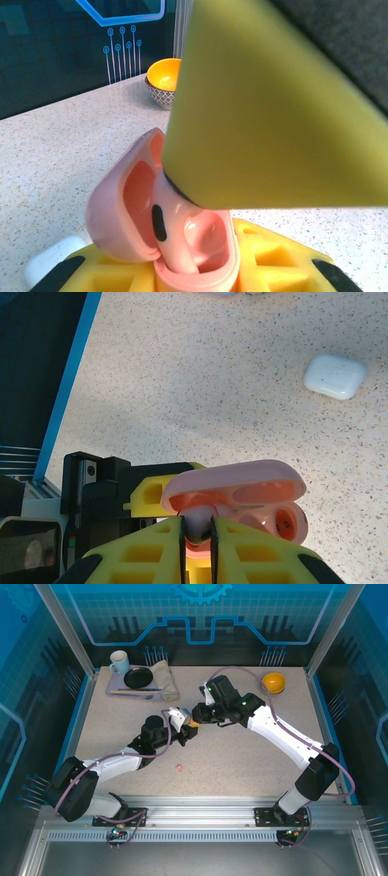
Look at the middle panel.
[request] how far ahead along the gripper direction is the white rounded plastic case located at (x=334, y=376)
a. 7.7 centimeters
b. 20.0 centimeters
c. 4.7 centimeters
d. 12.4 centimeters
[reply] b
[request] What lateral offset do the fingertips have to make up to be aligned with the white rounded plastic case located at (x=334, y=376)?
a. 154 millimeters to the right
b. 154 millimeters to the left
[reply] a
